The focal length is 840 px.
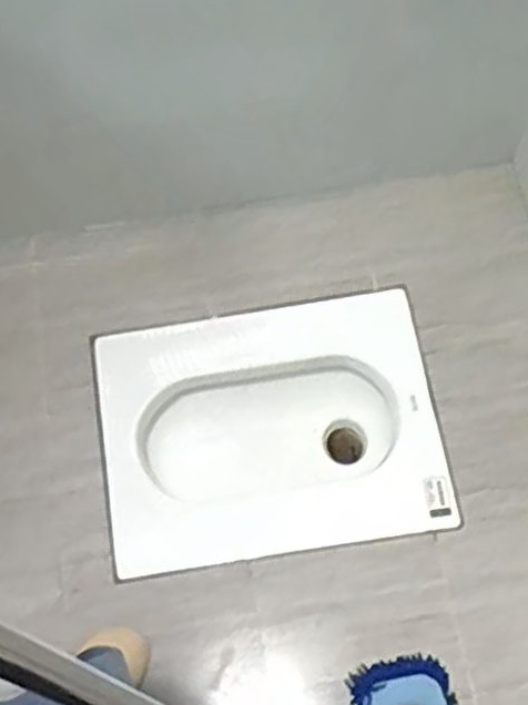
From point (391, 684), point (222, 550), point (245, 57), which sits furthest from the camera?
point (245, 57)

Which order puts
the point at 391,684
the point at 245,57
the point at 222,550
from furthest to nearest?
the point at 245,57
the point at 222,550
the point at 391,684

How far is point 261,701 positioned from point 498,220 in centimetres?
88.0

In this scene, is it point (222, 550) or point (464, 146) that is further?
point (464, 146)

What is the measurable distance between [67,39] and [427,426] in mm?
801

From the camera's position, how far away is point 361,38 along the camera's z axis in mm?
1373

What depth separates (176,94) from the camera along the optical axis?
1414 millimetres

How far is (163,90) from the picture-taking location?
1406mm

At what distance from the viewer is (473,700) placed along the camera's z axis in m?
1.16

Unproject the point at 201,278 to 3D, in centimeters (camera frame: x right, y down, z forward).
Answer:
(-10.6, -12.3, 143.7)

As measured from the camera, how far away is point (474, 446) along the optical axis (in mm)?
1306

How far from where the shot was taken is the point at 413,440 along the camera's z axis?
132.2 cm

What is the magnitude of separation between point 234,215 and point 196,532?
56.4cm

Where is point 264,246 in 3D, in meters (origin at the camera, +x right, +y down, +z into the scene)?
(0.001, -0.180, 1.461)

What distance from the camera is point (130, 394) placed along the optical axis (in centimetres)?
137.4

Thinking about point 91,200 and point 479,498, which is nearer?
point 479,498

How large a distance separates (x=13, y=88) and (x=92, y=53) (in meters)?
0.13

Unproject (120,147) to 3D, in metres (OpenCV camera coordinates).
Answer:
(-0.240, -0.339, 1.440)

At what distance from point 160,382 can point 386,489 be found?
1.344 ft

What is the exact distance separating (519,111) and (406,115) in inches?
7.36

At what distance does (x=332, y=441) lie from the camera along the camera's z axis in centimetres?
146.8

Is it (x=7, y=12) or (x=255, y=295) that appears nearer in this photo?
(x=7, y=12)

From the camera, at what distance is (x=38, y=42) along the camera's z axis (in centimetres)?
127.4
